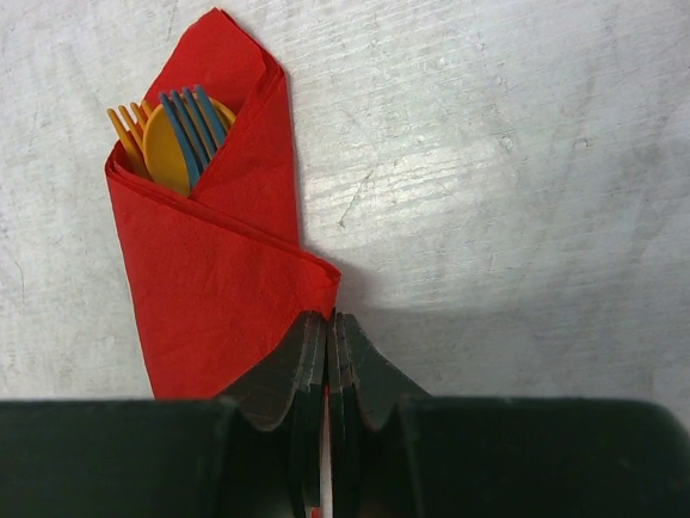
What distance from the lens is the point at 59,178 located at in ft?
0.669

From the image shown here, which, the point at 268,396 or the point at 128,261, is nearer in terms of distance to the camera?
the point at 268,396

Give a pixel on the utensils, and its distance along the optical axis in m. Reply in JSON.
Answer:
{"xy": [174, 140], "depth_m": 0.158}

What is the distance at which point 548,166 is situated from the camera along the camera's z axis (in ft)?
0.444

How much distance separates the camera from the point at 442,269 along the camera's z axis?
0.491 feet

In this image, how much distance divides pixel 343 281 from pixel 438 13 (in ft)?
0.291

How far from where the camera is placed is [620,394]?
0.136m

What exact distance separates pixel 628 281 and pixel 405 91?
0.278 feet

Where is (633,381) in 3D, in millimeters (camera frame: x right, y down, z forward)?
(81, 35, 135)

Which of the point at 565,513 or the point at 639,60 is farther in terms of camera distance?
the point at 639,60

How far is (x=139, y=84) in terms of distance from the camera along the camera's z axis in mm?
182

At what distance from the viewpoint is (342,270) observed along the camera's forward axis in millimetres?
162

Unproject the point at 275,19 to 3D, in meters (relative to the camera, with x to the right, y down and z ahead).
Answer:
(-0.024, -0.082, 0.159)

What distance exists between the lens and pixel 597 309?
13.6cm

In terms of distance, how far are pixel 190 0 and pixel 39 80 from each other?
0.086 meters

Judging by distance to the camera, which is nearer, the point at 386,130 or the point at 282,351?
the point at 282,351

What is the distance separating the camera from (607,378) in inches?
5.39

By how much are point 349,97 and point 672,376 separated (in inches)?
4.92
